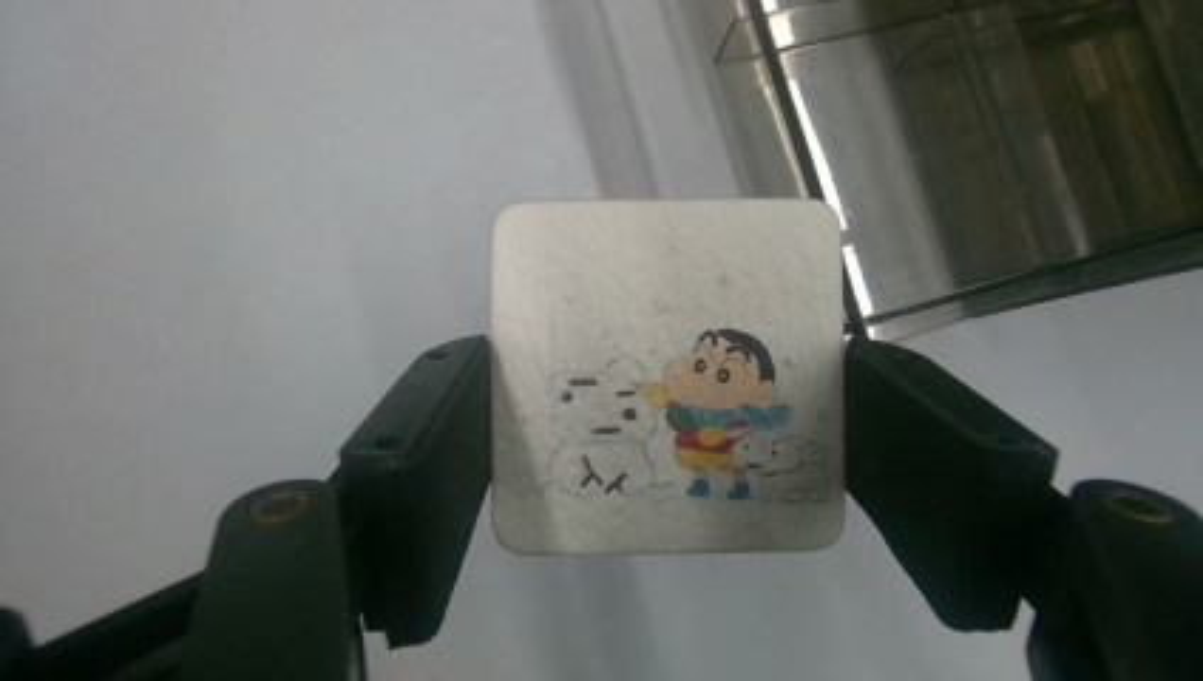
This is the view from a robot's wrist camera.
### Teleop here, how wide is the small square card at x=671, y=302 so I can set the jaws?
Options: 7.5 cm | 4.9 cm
4.9 cm

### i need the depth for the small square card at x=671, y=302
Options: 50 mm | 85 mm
85 mm

